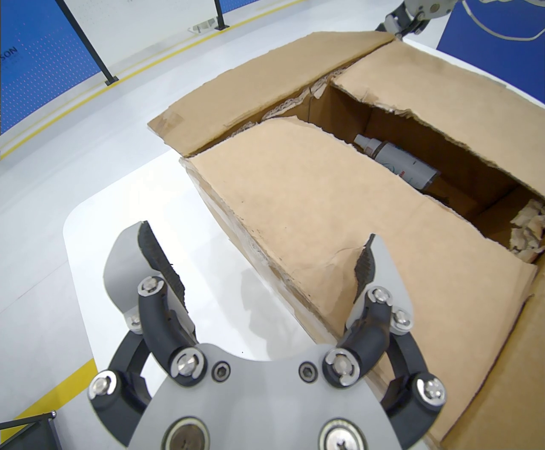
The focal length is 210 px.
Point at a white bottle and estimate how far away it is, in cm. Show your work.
Pixel: (395, 162)
Edge pixels: (356, 136), (432, 183)
Span in pixels = sqrt((432 - 356)^2 + (183 - 136)^2) = 89 px
Actual span ≈ 12.8 cm
Depth = focal length * actual span / span in pixels = 210 * 12.8 / 89 = 30.2 cm
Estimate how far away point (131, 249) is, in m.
0.083
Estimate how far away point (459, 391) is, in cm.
9.3
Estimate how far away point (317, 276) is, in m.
0.125
